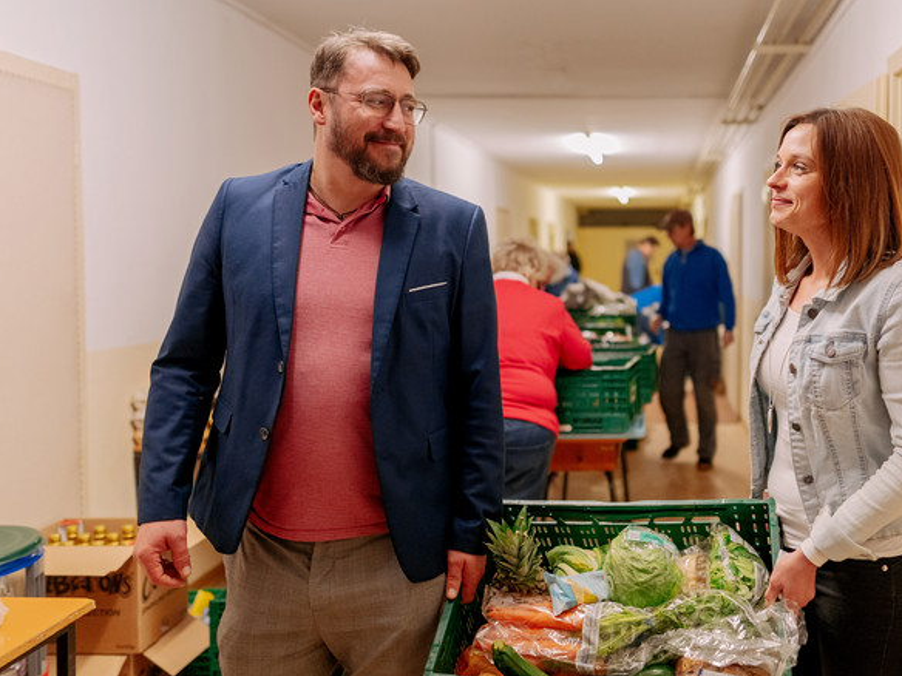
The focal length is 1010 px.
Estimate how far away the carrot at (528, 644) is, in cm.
153.2
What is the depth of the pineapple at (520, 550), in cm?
171.1
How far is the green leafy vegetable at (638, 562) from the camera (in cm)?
158.2
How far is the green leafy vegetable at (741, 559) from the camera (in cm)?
162.3
